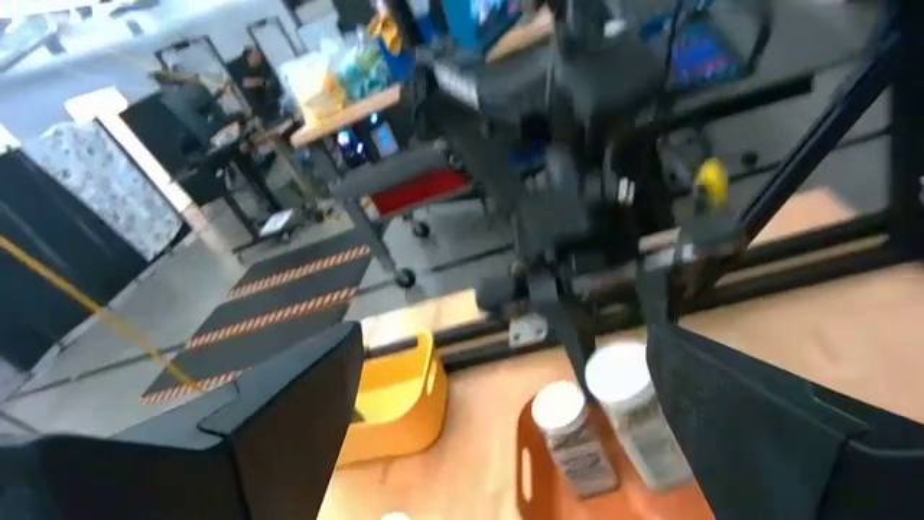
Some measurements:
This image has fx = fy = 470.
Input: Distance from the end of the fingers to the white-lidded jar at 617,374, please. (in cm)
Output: 20.1 cm
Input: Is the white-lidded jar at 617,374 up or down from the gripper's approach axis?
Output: down
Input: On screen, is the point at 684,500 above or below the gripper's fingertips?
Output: below
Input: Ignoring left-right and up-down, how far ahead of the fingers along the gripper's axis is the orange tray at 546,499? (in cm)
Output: 21.7 cm
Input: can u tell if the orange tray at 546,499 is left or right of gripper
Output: right
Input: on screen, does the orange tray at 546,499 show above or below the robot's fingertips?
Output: below
